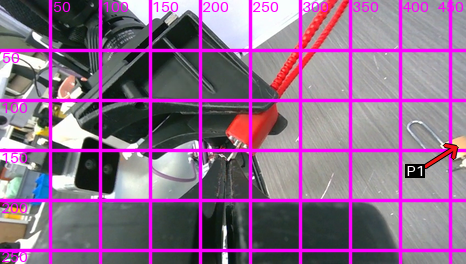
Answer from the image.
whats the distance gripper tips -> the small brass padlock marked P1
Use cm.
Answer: ~36.1 centimeters
